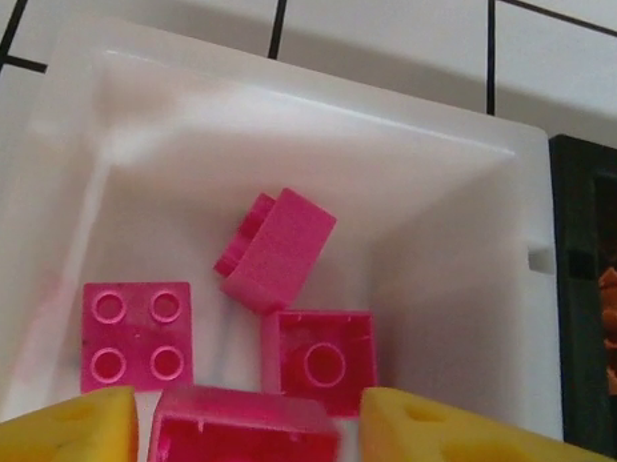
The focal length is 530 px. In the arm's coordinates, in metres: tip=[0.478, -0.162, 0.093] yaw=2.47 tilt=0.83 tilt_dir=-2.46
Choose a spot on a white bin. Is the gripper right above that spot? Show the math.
White bin: at (159, 132)
Where the gripper would land: (246, 413)
Error right in the image ≈ -0.017 m
Error up in the image ≈ 0.072 m
Image right, in the arm's axes = (cos(yaw), sin(yaw)) = (cos(2.47), sin(2.47)) = (-0.783, 0.622)
Image up, in the arm's axes = (-sin(yaw), cos(yaw)) = (-0.622, -0.783)
Move = error right × image right + error up × image up = -0.017 × (-0.783, 0.622) + 0.072 × (-0.622, -0.783) = (-0.031, -0.067) m
Target = tip + move = (0.478, -0.162) + (-0.031, -0.067) = (0.447, -0.229) m
Distance to move = √((-0.031)² + (-0.067)²) = 0.074 m
Lined up (within 0.02 m)? 0.074 ≥ 0.02, so no
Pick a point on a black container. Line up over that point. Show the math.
Black container: at (609, 192)
Where the gripper would land: (246, 413)
Error right in the image ≈ 0.098 m
Error up in the image ≈ 0.054 m
Image right, in the arm's axes = (cos(yaw), sin(yaw)) = (cos(2.47), sin(2.47)) = (-0.783, 0.622)
Image up, in the arm's axes = (-sin(yaw), cos(yaw)) = (-0.622, -0.783)
Move = error right × image right + error up × image up = 0.098 × (-0.783, 0.622) + 0.054 × (-0.622, -0.783) = (-0.110, 0.019) m
Target = tip + move = (0.478, -0.162) + (-0.110, 0.019) = (0.368, -0.143) m
Distance to move = √((-0.110)² + 0.019²) = 0.112 m
Lined up already (within 0.02 m)? 0.112 ≥ 0.02, so no
